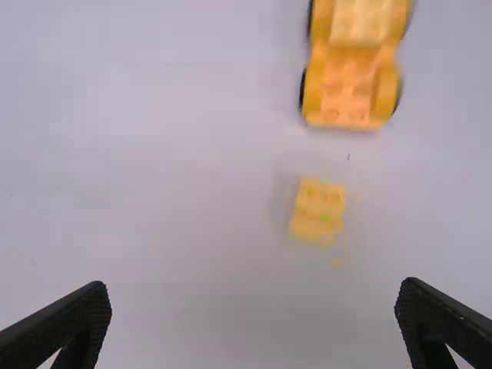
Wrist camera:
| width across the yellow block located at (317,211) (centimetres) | 3.5 |
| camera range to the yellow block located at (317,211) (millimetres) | 208 |
